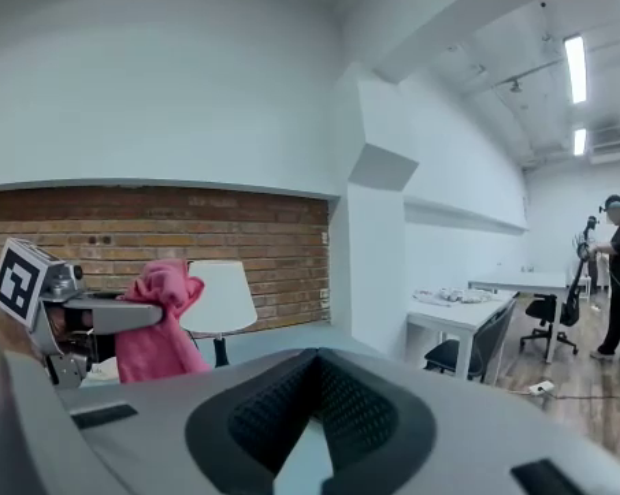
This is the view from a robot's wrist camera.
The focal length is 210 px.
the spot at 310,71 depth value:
37.0 in.
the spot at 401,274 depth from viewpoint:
43.2 in.
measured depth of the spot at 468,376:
34.1 in.
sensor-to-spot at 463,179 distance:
61.7 in.
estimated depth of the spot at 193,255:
32.6 in.
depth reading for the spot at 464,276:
70.2 in.
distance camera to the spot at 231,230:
35.6 in.
